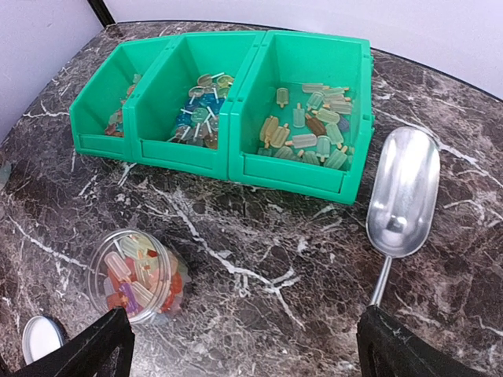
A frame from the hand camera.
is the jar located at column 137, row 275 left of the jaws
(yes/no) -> Yes
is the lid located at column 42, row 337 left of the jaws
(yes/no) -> Yes
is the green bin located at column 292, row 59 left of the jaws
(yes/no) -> No
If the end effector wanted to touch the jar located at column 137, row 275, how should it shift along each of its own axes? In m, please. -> 0.092 to the left, 0.070 down, 0.096 forward
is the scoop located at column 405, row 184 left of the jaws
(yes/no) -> No
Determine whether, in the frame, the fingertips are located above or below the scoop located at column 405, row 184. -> Below
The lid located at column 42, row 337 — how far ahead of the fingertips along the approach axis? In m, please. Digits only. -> 0.073
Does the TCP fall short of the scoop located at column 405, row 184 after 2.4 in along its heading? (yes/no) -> Yes
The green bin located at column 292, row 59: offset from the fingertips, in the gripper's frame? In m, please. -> 0.058 to the right, 0.101 up, 0.279 forward
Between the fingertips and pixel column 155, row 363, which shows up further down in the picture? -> Pixel column 155, row 363
